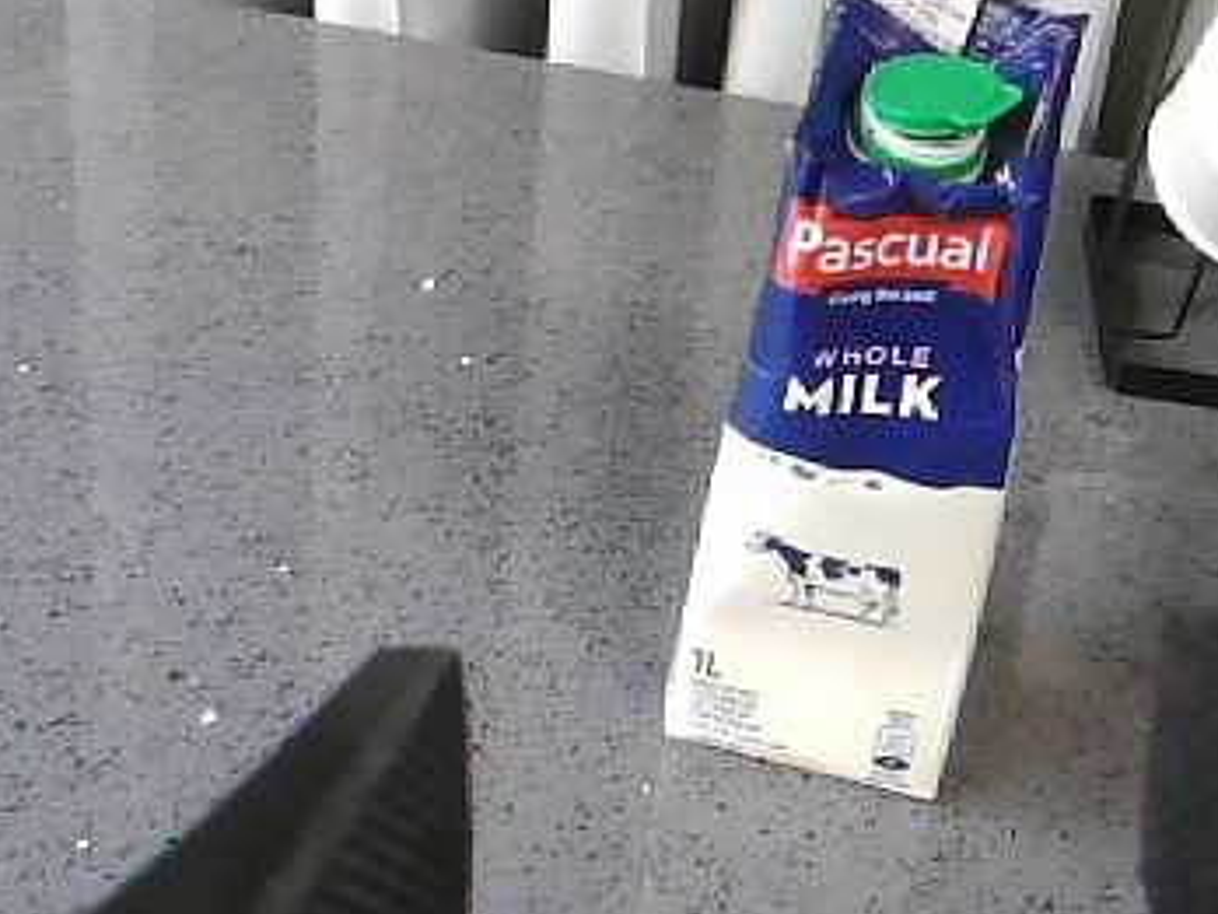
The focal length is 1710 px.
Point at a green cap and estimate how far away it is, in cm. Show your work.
Location: (929, 103)
Endpoints: (861, 96), (988, 124)
Size in pixels = √((988 - 861)² + (124 - 96)²) = 130 px
Actual size ≈ 2.9 cm
Distance from the camera = focal length · actual size / size in pixels = 1710 · 2.9 / 130 = 38.1 cm
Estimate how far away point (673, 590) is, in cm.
51.3
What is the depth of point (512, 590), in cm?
50.3
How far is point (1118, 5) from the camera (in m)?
0.774
